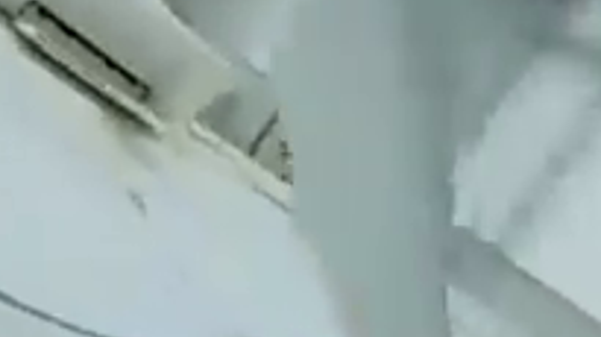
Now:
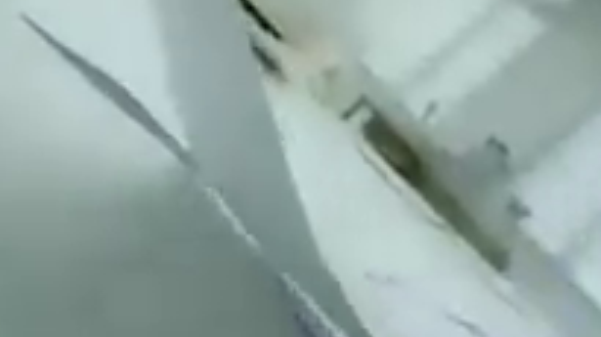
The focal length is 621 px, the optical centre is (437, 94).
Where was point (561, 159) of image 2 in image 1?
[482, 146]
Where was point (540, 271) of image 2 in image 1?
[487, 261]
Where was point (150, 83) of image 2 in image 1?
out of view
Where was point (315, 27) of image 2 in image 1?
[180, 75]
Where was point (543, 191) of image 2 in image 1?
[470, 181]
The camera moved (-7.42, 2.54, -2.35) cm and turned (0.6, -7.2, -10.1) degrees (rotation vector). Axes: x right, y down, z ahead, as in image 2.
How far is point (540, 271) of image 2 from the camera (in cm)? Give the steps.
Same point in image 1: (487, 261)
Lens distortion: too large to triangulate
Depth by eye ~ 274.7 cm
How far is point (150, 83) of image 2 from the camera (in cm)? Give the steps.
Same point in image 1: out of view, so can't triangulate
Depth by eye ~ 28.4 cm
